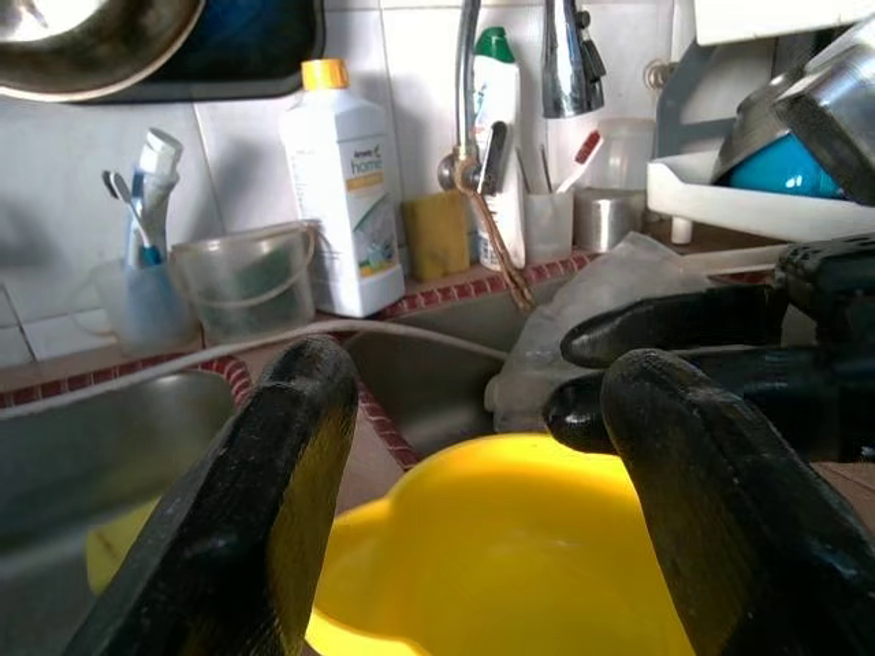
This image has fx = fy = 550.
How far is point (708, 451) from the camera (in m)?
0.070
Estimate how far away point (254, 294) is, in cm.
45.5
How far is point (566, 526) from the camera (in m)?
0.200
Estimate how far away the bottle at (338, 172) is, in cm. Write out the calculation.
Physical size ≈ 22.3 cm
Endpoints: (326, 60), (354, 316)
Size in pixels = sqrt((354 - 326)^2 + (316 - 60)^2) = 258 px
Distance from the camera = focal length * physical size / size in pixels = 550 * 22.3 / 258 = 47.5 cm
